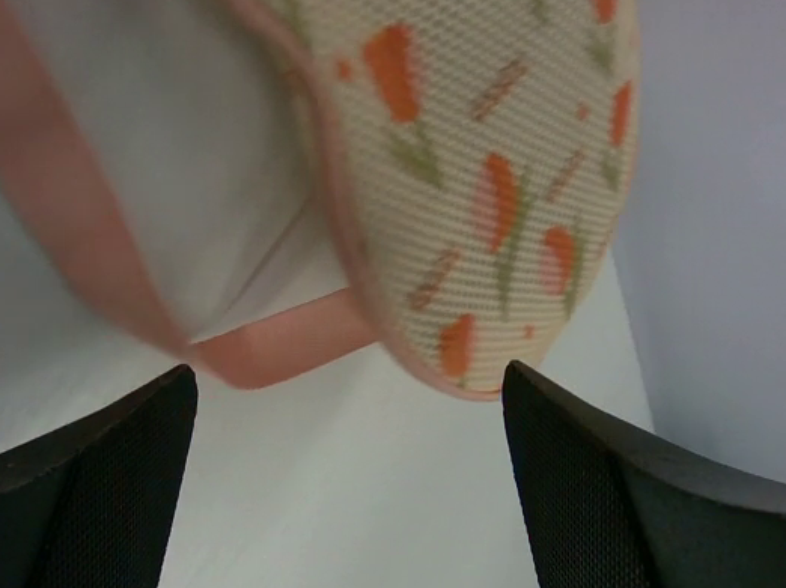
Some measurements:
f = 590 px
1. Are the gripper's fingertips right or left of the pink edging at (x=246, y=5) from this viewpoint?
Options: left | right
right
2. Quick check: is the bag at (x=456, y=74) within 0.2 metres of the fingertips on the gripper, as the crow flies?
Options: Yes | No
Yes
